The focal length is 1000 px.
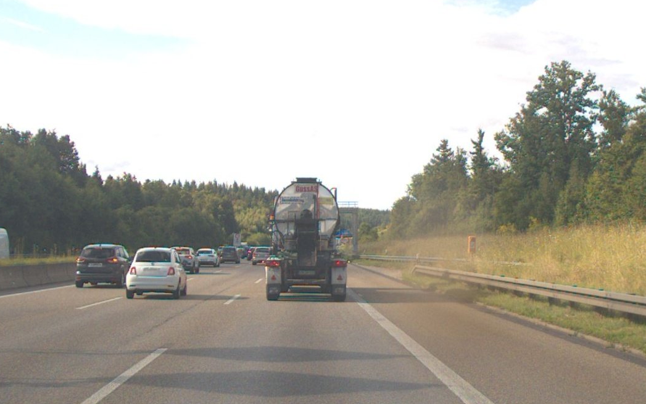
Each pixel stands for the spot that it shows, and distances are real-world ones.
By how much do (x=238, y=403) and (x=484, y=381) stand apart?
330cm

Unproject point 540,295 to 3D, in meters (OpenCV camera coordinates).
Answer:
(5.78, 2.39, 26.42)

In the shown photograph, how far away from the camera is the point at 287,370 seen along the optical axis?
12563mm

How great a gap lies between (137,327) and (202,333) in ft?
6.08

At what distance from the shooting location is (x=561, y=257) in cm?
4313

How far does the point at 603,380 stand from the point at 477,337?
5.94 meters

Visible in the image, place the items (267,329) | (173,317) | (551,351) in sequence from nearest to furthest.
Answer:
1. (551,351)
2. (267,329)
3. (173,317)

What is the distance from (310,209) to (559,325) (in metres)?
11.5

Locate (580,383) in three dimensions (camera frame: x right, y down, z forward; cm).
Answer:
(298, 201, 1142)

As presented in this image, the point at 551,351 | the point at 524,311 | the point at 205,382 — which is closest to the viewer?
the point at 205,382

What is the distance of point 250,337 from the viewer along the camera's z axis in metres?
17.4

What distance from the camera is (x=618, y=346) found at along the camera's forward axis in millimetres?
16190

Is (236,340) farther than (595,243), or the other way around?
(595,243)

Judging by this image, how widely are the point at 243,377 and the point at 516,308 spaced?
1405 cm

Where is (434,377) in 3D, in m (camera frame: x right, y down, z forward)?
(1.35, 2.02, 11.94)

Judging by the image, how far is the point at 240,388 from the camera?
11.0m

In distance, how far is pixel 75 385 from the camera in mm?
11117

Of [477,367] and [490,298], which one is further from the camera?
[490,298]

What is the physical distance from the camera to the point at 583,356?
14504 millimetres

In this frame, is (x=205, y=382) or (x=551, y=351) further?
(x=551, y=351)

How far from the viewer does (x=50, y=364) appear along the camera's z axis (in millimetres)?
13103

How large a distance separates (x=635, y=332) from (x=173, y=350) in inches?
307

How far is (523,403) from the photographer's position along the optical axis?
9895mm
